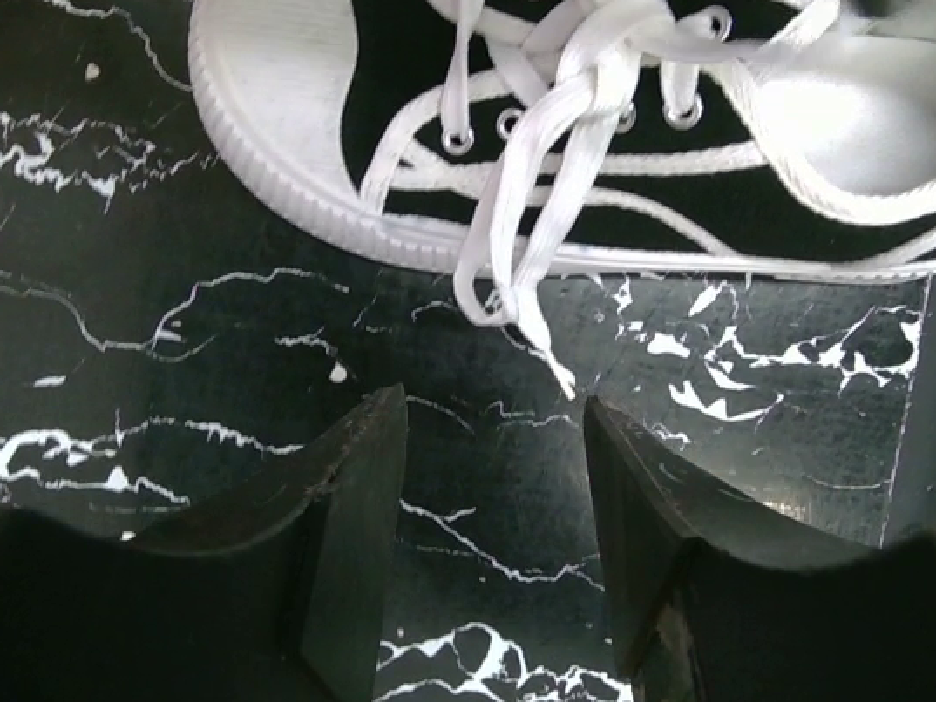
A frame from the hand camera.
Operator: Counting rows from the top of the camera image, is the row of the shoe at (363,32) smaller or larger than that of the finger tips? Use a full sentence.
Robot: The row number is smaller for the shoe at (363,32).
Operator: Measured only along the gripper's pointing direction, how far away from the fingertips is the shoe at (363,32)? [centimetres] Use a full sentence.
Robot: The axial distance from the jaws to the shoe at (363,32) is 9.4 cm.
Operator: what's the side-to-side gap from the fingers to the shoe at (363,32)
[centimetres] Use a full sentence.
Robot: The arm's lateral step to align the jaws with the shoe at (363,32) is 3.7 cm left.
